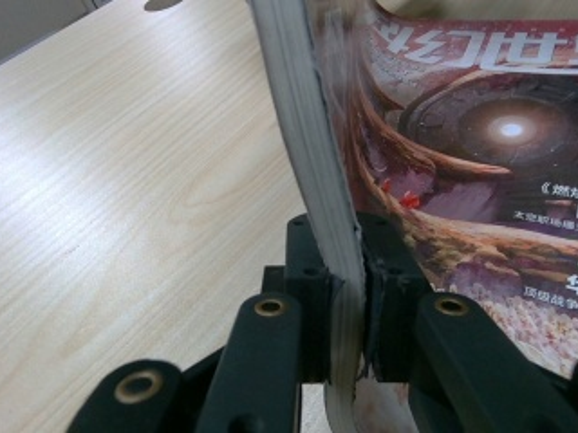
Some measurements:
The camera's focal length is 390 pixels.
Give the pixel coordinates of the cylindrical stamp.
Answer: Not in view.
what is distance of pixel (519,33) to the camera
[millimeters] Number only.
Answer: 223
